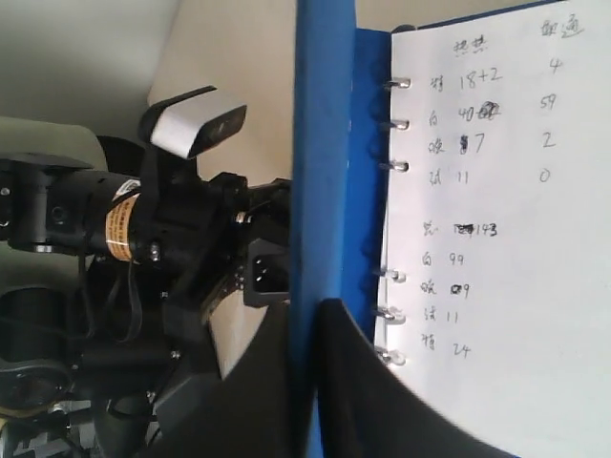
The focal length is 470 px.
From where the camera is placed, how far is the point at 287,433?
67 mm

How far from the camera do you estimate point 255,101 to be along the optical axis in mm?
477

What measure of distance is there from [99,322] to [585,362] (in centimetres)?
39.3

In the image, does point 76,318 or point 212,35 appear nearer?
point 76,318

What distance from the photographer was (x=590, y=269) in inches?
7.81

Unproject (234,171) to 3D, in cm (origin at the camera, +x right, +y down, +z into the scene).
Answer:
(-7.3, -3.9, 48.9)

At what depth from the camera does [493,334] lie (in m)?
0.23

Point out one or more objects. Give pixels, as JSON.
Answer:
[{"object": "blue cover", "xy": [320, 143]}]

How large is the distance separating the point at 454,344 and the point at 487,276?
39 mm

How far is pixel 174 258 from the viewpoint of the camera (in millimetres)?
264

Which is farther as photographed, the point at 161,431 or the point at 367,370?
the point at 161,431

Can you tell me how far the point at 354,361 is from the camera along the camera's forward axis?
0.09 metres

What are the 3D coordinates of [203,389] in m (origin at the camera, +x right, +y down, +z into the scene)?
(-0.094, 0.169, 0.443)

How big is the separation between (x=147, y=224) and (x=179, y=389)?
24.5 centimetres

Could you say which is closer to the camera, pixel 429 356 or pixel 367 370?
pixel 367 370

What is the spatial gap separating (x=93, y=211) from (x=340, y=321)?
238 millimetres

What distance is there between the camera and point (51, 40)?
667 mm

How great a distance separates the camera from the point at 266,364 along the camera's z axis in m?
0.09
